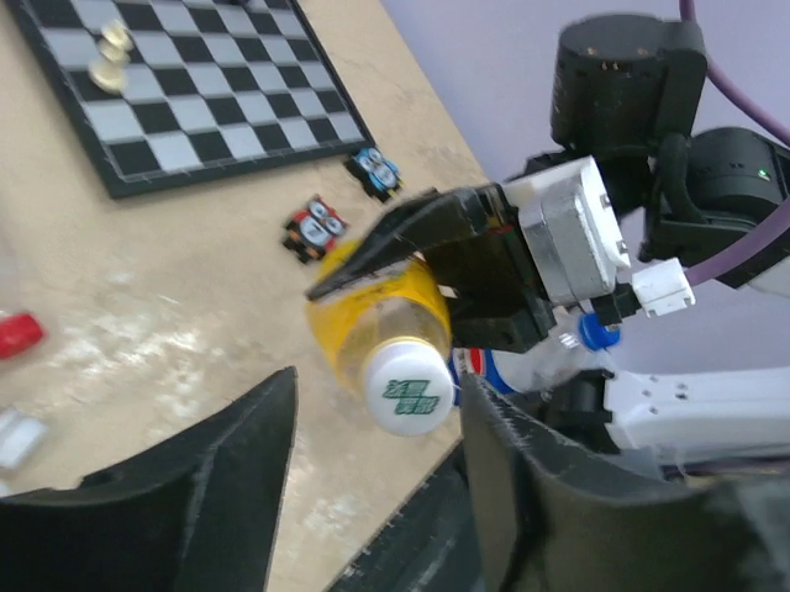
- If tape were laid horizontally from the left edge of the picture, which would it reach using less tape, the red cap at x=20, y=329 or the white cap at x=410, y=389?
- The red cap
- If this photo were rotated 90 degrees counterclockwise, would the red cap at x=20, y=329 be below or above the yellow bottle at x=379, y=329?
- Below
